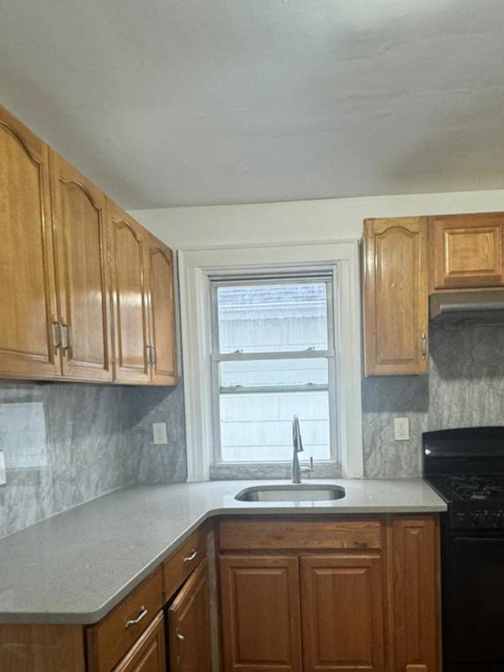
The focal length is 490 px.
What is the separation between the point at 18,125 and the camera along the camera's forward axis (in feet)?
5.05

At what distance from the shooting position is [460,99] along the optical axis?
1868mm

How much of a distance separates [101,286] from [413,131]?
4.58 feet

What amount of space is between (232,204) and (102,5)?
1410mm

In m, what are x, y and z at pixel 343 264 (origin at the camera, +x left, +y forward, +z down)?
(-0.52, 2.75, -0.37)

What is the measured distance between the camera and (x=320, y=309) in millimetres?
2835

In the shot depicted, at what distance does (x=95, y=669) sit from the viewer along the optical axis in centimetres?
108

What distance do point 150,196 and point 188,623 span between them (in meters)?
2.12

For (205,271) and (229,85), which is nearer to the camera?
(229,85)

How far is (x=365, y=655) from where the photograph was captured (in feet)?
6.31

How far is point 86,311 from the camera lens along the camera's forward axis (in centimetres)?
183

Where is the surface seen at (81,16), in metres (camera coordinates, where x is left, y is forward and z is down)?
(0.45, 1.57, -0.84)

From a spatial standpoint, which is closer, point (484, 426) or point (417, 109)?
point (417, 109)

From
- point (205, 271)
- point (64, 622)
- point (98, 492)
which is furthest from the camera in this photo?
point (205, 271)

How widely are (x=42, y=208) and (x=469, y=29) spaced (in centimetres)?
137

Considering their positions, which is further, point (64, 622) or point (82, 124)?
point (82, 124)

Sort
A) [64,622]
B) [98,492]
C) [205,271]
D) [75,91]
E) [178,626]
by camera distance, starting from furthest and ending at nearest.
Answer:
[205,271]
[98,492]
[75,91]
[178,626]
[64,622]

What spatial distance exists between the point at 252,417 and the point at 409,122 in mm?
1667

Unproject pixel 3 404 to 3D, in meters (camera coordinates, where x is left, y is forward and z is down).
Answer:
(0.89, 1.85, 0.27)

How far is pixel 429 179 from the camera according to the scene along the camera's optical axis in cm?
252

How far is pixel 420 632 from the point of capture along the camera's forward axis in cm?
190

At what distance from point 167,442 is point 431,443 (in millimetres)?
1480

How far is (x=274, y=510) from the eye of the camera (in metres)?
2.05
